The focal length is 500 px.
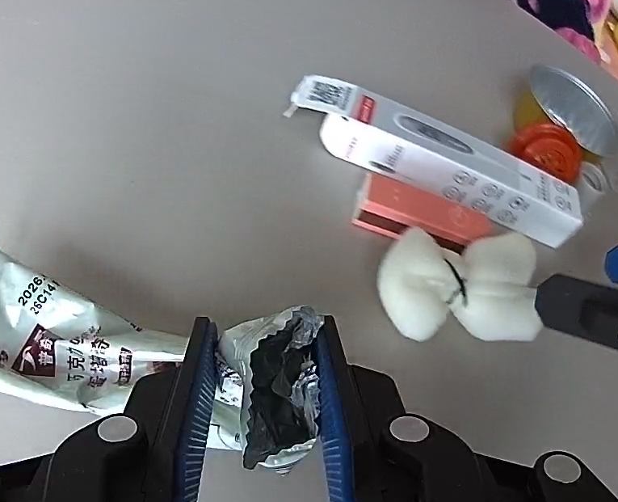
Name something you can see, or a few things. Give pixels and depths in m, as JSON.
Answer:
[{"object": "grey table", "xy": [104, 162], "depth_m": 0.209}, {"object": "crumpled silver-and-white foil snack wrapper", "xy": [278, 397], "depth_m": 0.110}]

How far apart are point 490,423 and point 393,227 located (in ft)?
0.322

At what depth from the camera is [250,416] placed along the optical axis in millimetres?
108

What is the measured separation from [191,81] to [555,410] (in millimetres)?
250

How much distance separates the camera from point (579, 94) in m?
0.312

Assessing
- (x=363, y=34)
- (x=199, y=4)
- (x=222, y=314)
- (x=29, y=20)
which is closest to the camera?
(x=222, y=314)

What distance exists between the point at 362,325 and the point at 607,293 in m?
0.099

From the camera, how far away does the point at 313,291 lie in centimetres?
20.5

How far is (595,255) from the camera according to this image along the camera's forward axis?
270mm

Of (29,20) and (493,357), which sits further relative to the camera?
(29,20)

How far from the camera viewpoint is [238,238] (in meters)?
0.209

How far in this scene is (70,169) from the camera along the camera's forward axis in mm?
202

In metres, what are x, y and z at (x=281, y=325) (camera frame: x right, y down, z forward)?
(-0.006, 0.017, 0.113)

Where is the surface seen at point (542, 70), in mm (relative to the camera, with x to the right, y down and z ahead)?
(166, -123, 306)

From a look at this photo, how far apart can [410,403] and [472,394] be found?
3.1 centimetres

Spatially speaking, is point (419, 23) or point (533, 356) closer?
point (533, 356)

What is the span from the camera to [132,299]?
18.1cm

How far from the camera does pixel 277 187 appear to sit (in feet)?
0.749
